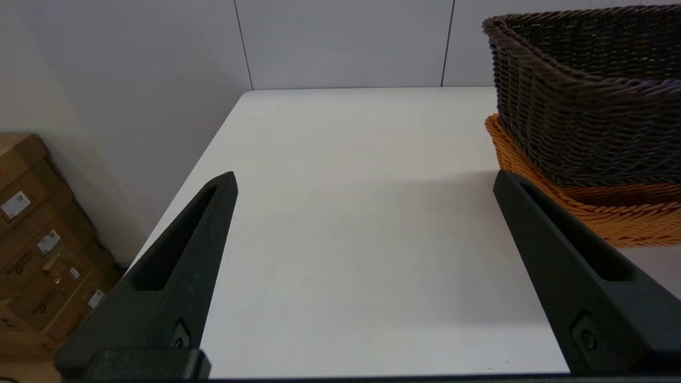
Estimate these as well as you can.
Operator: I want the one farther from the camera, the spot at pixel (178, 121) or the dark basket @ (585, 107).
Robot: the spot at pixel (178, 121)
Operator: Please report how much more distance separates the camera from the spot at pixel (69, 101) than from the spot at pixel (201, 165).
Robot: 0.232 m
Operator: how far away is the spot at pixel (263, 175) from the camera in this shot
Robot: 0.487 m
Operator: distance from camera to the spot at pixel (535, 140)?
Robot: 0.311 m
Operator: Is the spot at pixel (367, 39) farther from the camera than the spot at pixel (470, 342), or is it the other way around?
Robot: the spot at pixel (367, 39)
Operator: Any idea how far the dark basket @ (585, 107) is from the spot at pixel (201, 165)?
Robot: 0.471 m
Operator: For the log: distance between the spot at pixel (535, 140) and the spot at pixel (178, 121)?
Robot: 0.725 m
